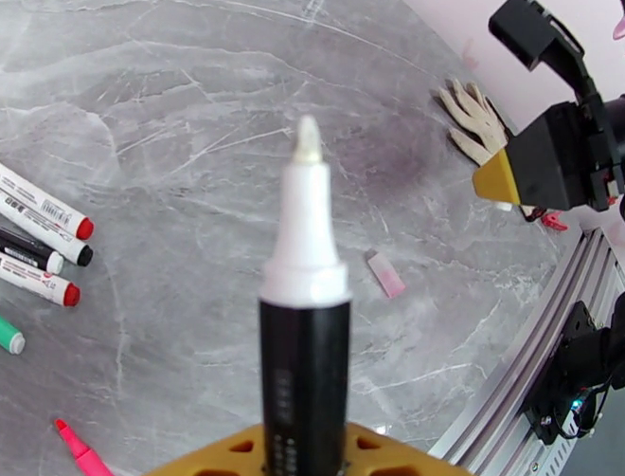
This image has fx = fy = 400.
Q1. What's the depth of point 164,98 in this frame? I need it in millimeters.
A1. Approx. 310 millimeters

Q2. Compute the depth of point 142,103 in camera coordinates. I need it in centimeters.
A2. Approx. 30.0 centimeters

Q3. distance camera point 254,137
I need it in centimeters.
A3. Approx. 32.9 centimeters

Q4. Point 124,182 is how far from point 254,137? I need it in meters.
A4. Approx. 0.117 meters

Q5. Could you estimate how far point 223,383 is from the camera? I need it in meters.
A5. Approx. 0.240 meters

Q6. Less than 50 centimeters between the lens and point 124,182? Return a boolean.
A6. True

